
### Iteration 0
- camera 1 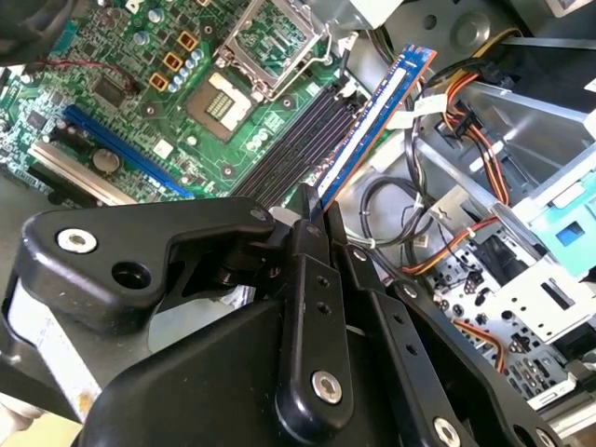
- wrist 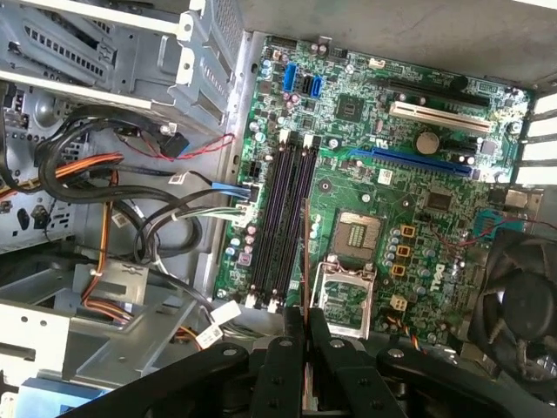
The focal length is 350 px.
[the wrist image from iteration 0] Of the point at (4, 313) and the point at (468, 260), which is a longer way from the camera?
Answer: The point at (468, 260).
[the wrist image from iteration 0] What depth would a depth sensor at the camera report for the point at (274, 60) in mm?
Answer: 300 mm.

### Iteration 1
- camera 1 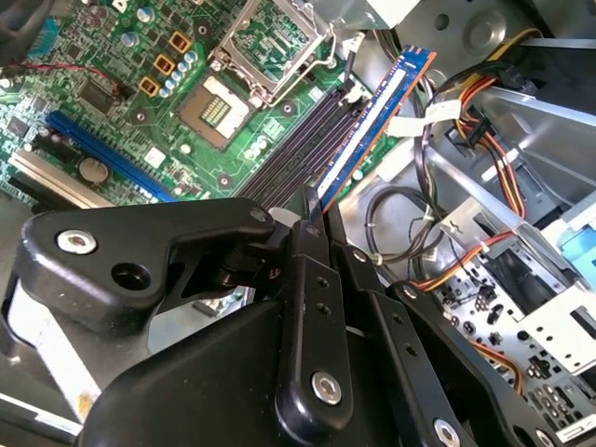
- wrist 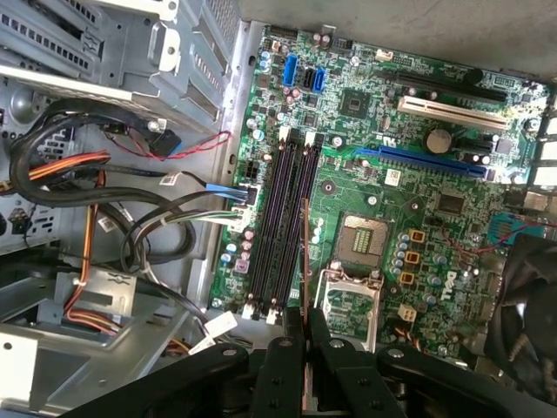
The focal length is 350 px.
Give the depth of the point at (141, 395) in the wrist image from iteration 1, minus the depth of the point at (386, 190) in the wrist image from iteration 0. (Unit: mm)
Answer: -229 mm.
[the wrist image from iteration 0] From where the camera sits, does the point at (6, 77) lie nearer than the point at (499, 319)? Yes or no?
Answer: Yes.
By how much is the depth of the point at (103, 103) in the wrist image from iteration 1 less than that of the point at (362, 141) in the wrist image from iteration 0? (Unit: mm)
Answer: 106 mm.
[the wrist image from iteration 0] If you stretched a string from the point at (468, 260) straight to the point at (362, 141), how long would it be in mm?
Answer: 150 mm.
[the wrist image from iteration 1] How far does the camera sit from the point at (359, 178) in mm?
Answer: 289 mm.
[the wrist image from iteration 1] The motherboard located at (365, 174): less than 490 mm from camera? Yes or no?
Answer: Yes.
